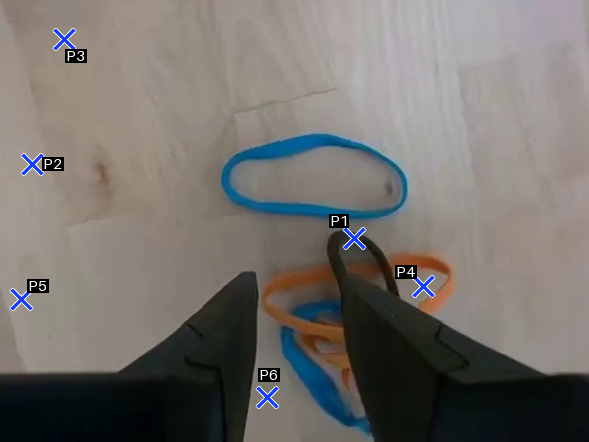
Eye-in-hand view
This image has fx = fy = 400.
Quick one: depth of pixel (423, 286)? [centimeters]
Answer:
17.6
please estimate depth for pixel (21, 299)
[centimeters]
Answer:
19.2
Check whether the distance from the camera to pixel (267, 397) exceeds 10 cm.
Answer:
yes
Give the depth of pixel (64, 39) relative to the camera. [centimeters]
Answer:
17.3
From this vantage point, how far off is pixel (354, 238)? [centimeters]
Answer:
17.5
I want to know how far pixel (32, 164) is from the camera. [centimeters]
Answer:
18.2
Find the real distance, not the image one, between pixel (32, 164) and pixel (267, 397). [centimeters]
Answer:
15.9
